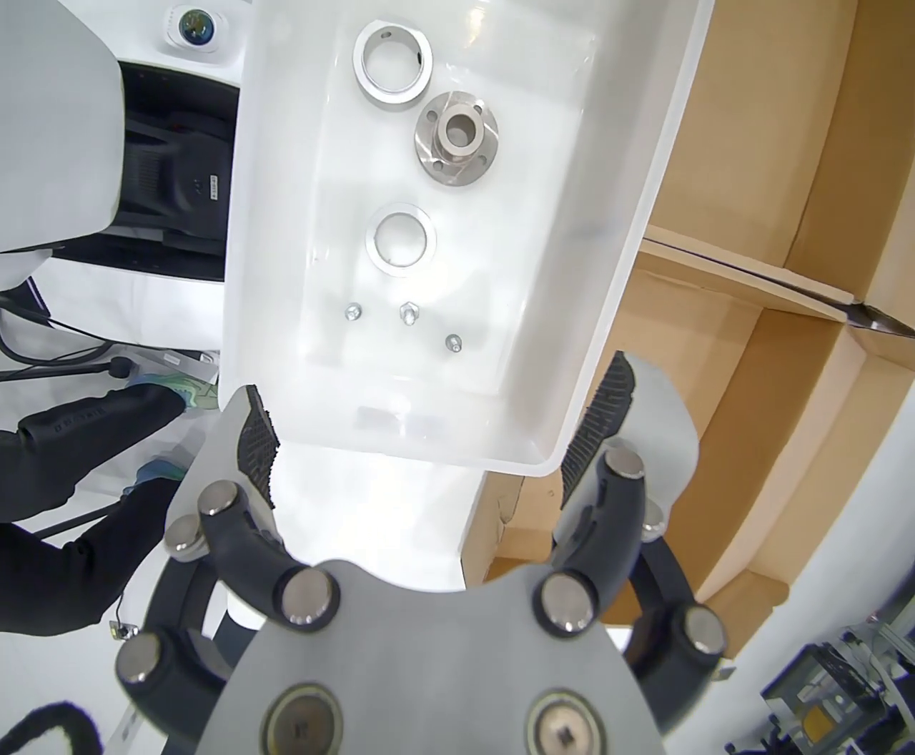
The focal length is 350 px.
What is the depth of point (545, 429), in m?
0.217
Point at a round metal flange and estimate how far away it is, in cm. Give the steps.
Position in the image: (455, 134)
Edges: (456, 91), (456, 185)
Size in pixels = 185 - 91 = 94 px
Real size ≈ 6.0 cm
Distance = focal length × real size / size in pixels = 350 × 6.0 / 94 = 22.3 cm
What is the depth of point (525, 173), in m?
0.241
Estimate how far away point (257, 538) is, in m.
0.070
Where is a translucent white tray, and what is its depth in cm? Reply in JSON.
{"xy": [586, 85], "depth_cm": 22.4}
